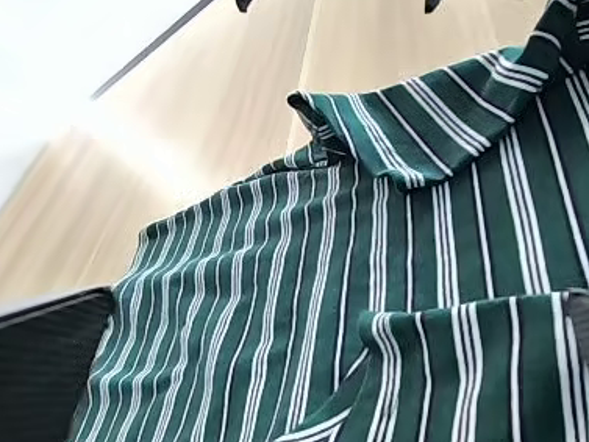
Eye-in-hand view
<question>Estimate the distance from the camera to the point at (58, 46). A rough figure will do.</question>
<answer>It's 103 cm away.</answer>
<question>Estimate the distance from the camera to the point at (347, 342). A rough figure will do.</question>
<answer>It's 22 cm away.</answer>
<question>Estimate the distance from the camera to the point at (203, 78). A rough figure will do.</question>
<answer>It's 59 cm away.</answer>
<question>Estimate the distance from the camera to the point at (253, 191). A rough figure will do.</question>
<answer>It's 36 cm away.</answer>
